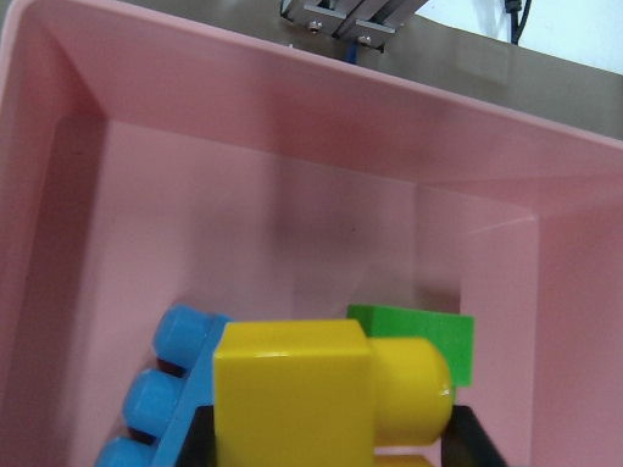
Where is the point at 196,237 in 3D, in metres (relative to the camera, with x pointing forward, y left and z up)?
(0.287, 0.059, -0.002)

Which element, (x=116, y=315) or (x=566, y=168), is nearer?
(x=116, y=315)

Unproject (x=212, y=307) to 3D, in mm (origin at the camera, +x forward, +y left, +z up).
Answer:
(287, 50, -38)

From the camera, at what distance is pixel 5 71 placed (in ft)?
0.568

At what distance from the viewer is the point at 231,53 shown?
20.9 centimetres

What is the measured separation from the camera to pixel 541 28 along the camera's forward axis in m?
0.490

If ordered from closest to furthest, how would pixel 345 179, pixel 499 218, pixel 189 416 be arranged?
pixel 189 416, pixel 345 179, pixel 499 218

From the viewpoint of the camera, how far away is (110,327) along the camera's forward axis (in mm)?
267

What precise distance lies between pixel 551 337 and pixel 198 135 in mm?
242

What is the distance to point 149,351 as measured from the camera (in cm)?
27.3

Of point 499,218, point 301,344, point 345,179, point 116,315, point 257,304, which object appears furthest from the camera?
point 499,218

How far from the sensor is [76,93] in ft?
0.814

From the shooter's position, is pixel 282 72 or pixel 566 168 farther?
pixel 566 168

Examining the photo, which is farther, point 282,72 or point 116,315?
point 116,315

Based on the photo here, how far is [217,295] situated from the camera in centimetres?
28.8

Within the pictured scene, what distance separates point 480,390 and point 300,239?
0.144 metres

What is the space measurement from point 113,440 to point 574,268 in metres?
0.271

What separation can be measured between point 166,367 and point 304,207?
110 millimetres

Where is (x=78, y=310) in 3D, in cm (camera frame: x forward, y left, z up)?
(26.3, 10.9, -3.6)

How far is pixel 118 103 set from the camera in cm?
25.6

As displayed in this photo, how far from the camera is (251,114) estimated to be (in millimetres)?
259

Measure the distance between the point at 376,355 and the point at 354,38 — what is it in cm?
22.8

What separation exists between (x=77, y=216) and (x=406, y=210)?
18.2 centimetres
